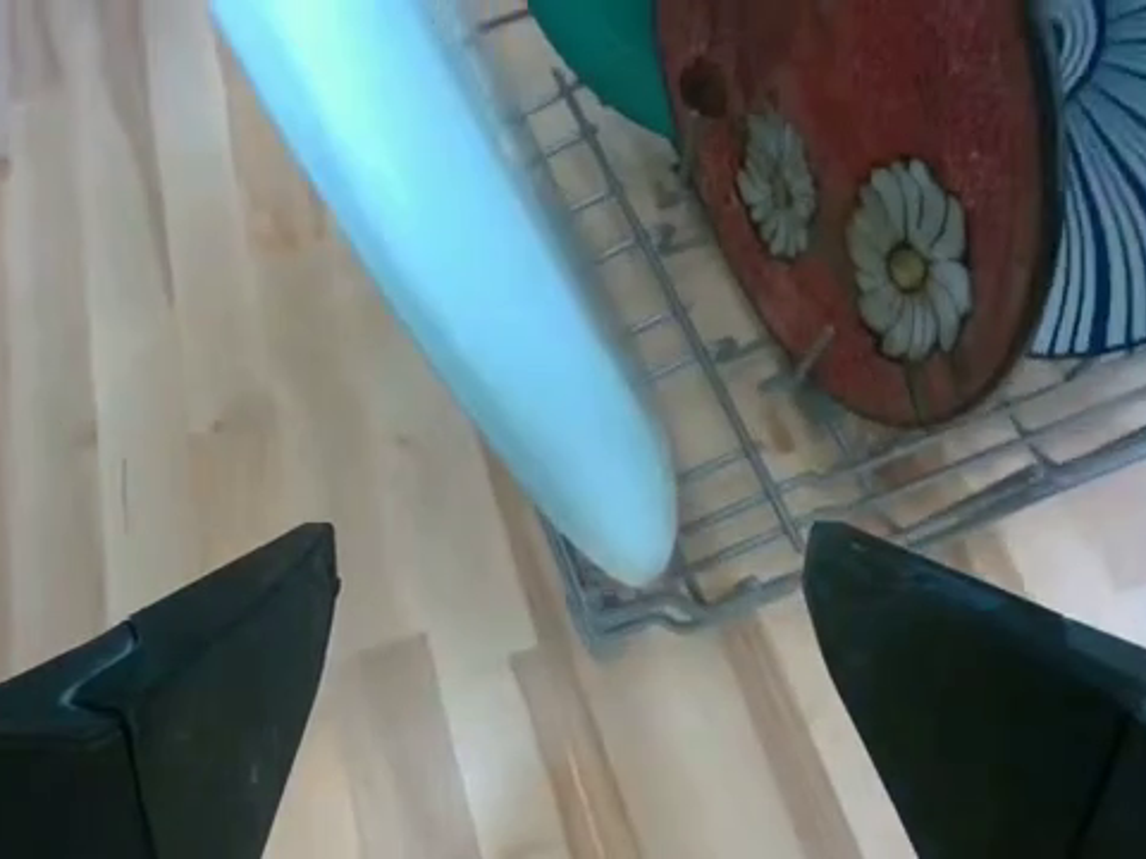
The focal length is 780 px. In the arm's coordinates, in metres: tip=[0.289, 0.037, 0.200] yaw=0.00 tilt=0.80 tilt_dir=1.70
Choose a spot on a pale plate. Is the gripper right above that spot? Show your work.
Pale plate: pixel (459, 287)
Where the gripper would land: (626, 696)
Gap right in the image ~ -0.019 m
Gap up in the image ~ 0.038 m
Image right, in the arm's axes = (cos(yaw), sin(yaw)) = (cos(0.00), sin(0.00)) = (1.000, 0.000)
Image up, in the arm's axes = (-sin(yaw), cos(yaw)) = (0.000, 1.000)
Move = gap right * image right + gap up * image up = -0.019 * (1.000, 0.000) + 0.038 * (0.000, 1.000) = (-0.019, 0.038) m
Goal = tip + move = (0.289, 0.037) + (-0.019, 0.038) = (0.270, 0.075) m
Distance to move = sqrt((-0.019)**2 + 0.038**2) = 0.042 m
Lined up (within 0.02 m)? 0.042 >= 0.02, so no
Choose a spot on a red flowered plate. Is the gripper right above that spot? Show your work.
Red flowered plate: pixel (863, 218)
Where the gripper would land: (626, 696)
Gap right in the image ~ 0.085 m
Gap up in the image ~ 0.136 m
Image right, in the arm's axes = (cos(yaw), sin(yaw)) = (cos(0.00), sin(0.00)) = (1.000, 0.000)
Image up, in the arm's axes = (-sin(yaw), cos(yaw)) = (0.000, 1.000)
Move = gap right * image right + gap up * image up = 0.085 * (1.000, 0.000) + 0.136 * (0.000, 1.000) = (0.085, 0.136) m
Goal = tip + move = (0.289, 0.037) + (0.085, 0.136) = (0.374, 0.173) m
Distance to move = sqrt(0.085**2 + 0.136**2) = 0.160 m
Lined up (within 0.02 m)? 0.160 >= 0.02, so no
